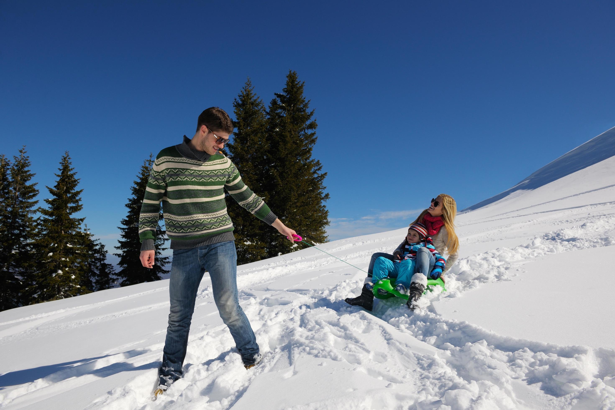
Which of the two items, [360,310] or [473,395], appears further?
[360,310]

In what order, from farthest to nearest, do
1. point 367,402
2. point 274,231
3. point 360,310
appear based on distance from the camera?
point 274,231
point 360,310
point 367,402

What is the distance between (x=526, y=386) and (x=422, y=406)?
2.03 ft

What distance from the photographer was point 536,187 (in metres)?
22.9

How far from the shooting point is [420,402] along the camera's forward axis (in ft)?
5.45

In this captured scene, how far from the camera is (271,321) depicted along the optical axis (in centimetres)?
340

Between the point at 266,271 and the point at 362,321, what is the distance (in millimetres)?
4846

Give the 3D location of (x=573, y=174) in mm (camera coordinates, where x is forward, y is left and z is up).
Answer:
(20688, -17793, 2067)

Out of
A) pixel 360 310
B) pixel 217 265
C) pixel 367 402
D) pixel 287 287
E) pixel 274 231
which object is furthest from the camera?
pixel 274 231

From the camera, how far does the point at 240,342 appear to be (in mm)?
2305

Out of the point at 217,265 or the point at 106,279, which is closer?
the point at 217,265

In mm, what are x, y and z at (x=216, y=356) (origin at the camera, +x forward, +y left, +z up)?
(2641, 779, -1296)

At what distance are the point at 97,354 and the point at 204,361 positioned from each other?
1575mm

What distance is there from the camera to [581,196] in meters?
13.2

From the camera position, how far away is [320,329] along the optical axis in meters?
2.83

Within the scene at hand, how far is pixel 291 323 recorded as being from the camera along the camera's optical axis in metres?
3.20

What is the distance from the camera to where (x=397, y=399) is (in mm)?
1725

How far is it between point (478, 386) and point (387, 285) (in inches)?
66.8

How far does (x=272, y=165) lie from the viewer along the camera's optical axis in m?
17.4

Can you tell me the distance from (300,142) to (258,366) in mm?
16839

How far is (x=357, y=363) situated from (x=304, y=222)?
613 inches

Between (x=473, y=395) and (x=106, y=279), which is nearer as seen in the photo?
(x=473, y=395)

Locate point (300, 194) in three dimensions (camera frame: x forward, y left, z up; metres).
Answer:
(18.64, 0.42, 0.61)
